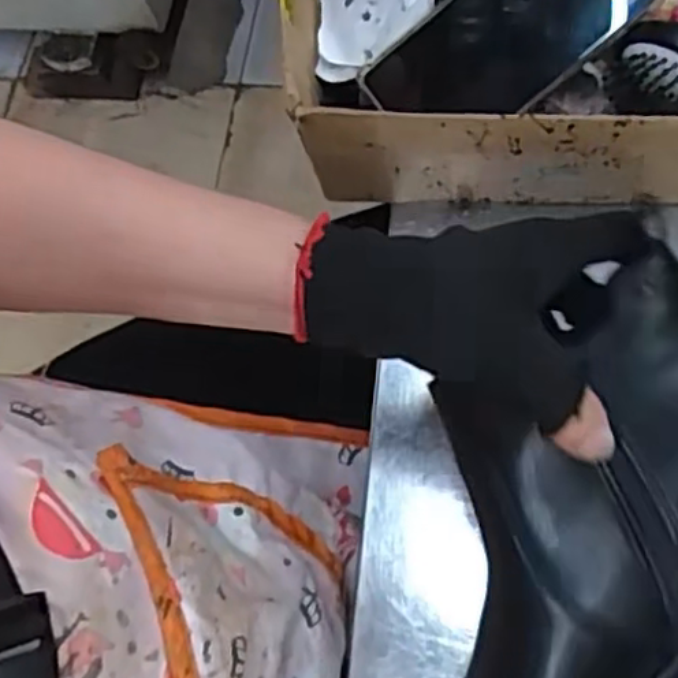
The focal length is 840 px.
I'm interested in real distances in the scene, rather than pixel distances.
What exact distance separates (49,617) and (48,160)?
0.16 metres

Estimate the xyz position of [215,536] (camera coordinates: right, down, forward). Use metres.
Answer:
(-0.050, 0.080, 0.381)

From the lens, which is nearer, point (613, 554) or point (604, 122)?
point (613, 554)

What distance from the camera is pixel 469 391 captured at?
313mm

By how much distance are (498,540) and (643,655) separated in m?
0.07

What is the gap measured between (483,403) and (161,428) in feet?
0.53

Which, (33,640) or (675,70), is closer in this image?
(33,640)

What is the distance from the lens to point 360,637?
0.44 m

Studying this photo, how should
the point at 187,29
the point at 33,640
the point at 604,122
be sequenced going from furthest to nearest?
the point at 187,29 > the point at 604,122 > the point at 33,640

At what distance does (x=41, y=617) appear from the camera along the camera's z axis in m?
0.31

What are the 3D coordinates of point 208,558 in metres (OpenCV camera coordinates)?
(-0.050, 0.085, 0.366)

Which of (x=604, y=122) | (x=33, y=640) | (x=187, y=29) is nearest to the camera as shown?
(x=33, y=640)

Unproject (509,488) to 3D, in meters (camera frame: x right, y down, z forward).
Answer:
(0.065, 0.055, 0.324)

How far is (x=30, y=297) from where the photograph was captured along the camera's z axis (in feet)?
1.18

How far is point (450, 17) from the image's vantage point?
452mm

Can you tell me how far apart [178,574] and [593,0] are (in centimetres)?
34.0

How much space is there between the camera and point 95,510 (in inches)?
13.47

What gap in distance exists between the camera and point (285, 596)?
389 mm

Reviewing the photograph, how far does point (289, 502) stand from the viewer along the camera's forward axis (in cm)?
43.9

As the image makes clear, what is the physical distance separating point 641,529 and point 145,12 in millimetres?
1182

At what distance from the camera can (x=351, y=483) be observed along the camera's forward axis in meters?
0.49

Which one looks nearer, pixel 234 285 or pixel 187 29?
pixel 234 285

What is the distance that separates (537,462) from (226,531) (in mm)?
148
